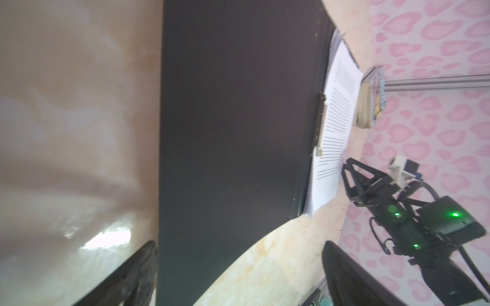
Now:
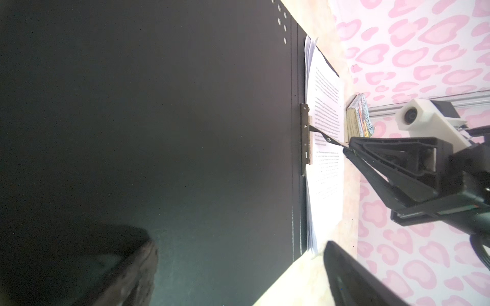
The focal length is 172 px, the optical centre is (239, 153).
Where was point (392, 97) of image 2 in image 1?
[412, 72]
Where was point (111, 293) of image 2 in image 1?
on the gripper
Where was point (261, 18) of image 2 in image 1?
out of view
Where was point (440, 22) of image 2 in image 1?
out of view
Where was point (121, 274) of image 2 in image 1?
on the gripper
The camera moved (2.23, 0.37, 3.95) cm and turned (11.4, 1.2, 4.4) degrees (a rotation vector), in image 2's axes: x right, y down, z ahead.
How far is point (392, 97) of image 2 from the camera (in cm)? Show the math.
Same point in image 1: (412, 72)
Lens distortion: small, but non-square pixels can throw off triangulation
Depth ≈ 63.7 cm
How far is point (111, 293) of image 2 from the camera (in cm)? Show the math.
Same point in image 1: it moves with the camera, so can't triangulate
Depth ≈ 6.3 cm
